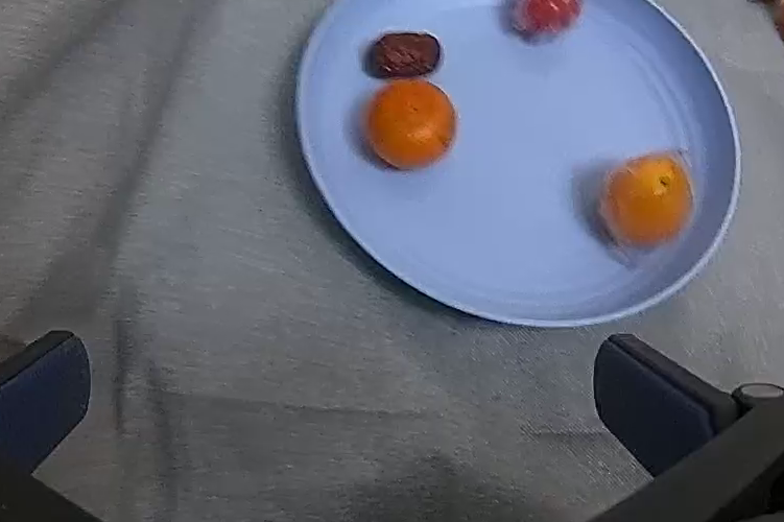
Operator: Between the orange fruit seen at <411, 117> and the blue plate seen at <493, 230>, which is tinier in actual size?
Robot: The orange fruit.
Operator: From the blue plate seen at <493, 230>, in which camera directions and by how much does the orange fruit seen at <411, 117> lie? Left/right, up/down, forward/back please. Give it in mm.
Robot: 35 millimetres left, 47 millimetres up, 4 millimetres back.
